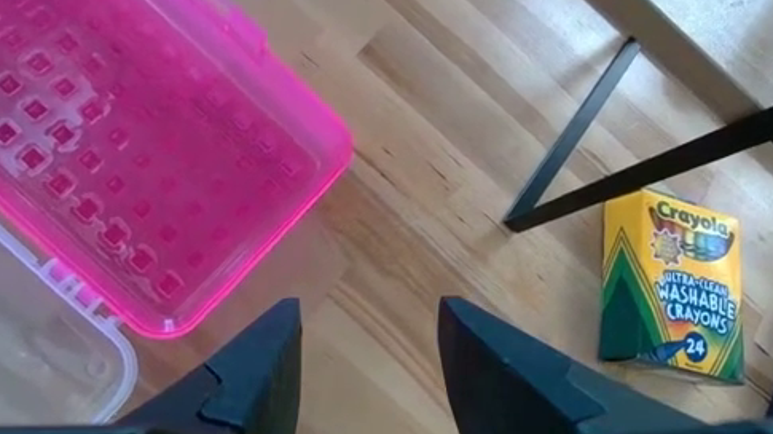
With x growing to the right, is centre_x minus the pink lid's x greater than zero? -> yes
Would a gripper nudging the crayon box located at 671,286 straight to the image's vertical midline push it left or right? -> left
